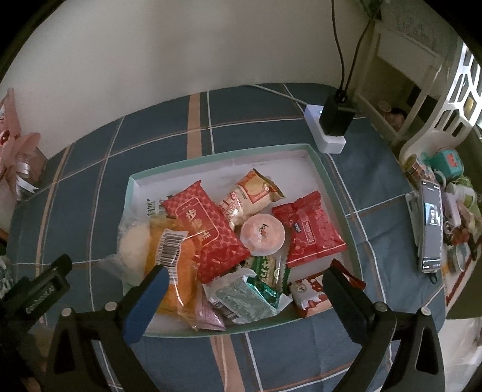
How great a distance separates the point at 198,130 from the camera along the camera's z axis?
0.324 meters

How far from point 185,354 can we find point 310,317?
0.164 meters

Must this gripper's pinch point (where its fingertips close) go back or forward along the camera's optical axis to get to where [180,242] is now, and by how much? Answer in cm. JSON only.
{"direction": "forward", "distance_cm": 2.2}

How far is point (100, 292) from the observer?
20.0 centimetres

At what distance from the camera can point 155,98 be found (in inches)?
14.50

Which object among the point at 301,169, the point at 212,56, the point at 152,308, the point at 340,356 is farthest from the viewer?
the point at 212,56

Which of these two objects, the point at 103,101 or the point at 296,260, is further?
the point at 103,101

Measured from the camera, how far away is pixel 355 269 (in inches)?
7.67

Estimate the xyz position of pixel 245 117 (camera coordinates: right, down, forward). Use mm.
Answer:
(2, -189, 337)

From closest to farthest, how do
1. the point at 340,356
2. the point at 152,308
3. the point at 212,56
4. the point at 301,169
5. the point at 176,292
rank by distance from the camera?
1. the point at 152,308
2. the point at 176,292
3. the point at 340,356
4. the point at 301,169
5. the point at 212,56

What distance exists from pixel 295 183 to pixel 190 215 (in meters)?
0.156

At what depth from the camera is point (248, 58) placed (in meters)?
0.332

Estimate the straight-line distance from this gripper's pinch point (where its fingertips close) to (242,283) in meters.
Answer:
0.030

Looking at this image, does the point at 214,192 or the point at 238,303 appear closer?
the point at 238,303

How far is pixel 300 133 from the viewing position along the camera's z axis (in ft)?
1.046

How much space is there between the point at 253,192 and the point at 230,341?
0.607 ft

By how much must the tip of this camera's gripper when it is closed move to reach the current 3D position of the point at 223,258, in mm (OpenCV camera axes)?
(-23, 11, 58)

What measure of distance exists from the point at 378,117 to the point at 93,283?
2.439 feet

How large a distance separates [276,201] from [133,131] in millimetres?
359

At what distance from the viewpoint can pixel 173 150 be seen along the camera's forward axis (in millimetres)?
304

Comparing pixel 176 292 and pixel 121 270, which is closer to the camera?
pixel 176 292

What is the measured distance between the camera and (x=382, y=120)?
0.357 metres

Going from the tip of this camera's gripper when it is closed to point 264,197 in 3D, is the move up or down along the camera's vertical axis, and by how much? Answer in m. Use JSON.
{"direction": "up", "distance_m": 0.056}

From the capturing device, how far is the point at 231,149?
30.0 centimetres

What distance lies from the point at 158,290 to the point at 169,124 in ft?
1.185

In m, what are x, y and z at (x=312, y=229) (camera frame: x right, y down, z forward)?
(0.077, 0.020, 0.198)

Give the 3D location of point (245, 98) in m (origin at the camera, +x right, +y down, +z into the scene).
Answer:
(0.003, -0.264, 0.371)
